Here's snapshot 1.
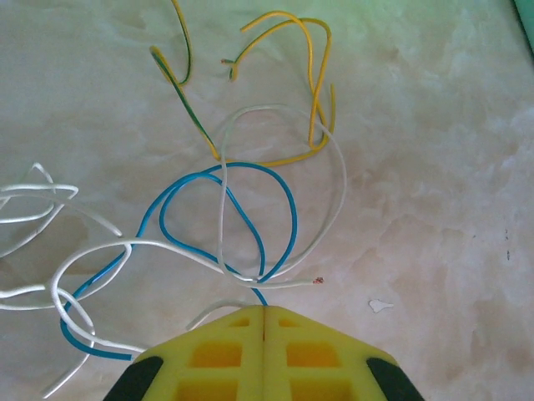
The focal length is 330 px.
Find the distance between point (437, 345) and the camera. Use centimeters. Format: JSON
{"estimate_cm": 18.6}
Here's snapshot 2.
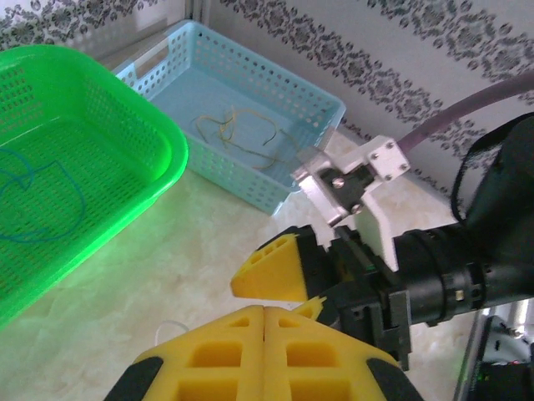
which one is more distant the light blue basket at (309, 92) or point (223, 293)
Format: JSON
{"estimate": "light blue basket at (309, 92)"}
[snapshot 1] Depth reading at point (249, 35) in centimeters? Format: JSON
{"estimate_cm": 17.0}
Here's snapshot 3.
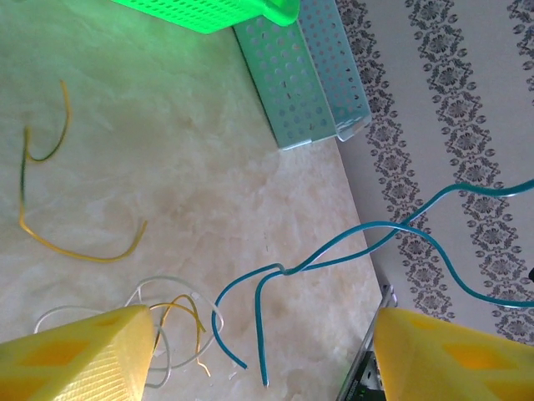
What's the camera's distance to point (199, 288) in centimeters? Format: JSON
{"estimate_cm": 27.0}
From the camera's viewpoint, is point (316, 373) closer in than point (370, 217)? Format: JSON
{"estimate": true}
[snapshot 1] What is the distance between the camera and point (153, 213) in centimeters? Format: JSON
{"estimate_cm": 14.1}
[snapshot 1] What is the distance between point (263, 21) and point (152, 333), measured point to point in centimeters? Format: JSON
{"estimate_cm": 16.3}
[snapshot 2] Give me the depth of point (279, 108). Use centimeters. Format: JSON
{"estimate_cm": 57.0}
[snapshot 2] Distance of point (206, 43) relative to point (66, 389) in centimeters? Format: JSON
{"estimate_cm": 51.2}
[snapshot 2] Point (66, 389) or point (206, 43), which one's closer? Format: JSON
{"estimate": "point (66, 389)"}
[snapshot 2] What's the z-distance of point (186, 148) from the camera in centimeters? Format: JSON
{"estimate_cm": 38.0}
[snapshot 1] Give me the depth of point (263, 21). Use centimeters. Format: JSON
{"estimate_cm": 17.5}
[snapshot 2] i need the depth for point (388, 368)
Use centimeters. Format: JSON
{"estimate_cm": 6.1}
